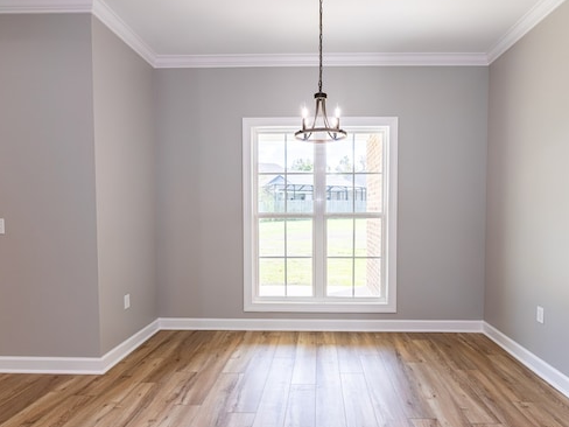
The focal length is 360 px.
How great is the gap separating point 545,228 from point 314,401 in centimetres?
221

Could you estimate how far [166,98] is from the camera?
4015mm

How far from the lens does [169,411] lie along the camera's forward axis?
7.80 ft

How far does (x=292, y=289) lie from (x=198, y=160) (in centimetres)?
174

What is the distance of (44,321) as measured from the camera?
3005 millimetres

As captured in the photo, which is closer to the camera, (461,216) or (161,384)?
(161,384)

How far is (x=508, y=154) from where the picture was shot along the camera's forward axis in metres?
3.27

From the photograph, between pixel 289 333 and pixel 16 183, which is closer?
pixel 16 183

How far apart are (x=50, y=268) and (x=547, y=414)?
3729 mm

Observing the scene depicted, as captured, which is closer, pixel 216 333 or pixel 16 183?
pixel 16 183

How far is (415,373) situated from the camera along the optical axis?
2795mm

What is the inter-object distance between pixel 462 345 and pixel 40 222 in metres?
3.85

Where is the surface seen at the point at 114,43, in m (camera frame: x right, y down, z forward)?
(-1.45, -1.45, 3.30)

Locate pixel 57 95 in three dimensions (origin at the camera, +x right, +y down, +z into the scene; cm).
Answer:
(-175, -91, 299)

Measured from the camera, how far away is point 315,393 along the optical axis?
2.54 meters

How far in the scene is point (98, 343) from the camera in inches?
117

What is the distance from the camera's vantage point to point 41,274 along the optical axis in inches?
118

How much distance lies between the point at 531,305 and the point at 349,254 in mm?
1769

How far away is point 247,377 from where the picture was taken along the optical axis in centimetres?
283

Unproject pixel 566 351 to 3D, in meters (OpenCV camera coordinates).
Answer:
(2.01, 0.99, 2.41)

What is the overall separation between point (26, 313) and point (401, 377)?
3021 mm
